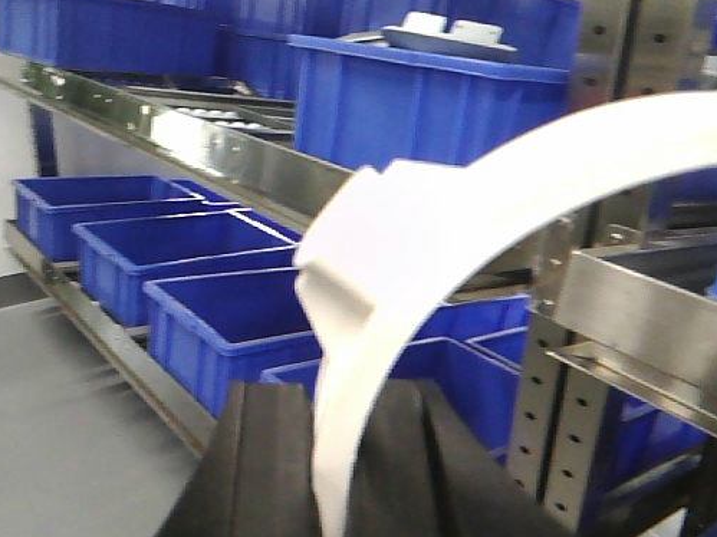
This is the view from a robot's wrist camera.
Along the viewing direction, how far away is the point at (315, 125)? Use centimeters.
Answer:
Approximately 93 cm.
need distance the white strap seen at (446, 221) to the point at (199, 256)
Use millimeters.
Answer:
Approximately 1975 mm.
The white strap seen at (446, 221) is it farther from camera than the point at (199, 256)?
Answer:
No.
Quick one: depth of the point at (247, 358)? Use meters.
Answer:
Approximately 1.29 m.
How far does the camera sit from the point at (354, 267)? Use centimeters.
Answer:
Approximately 9 cm.
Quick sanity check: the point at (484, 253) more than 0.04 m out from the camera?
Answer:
Yes.
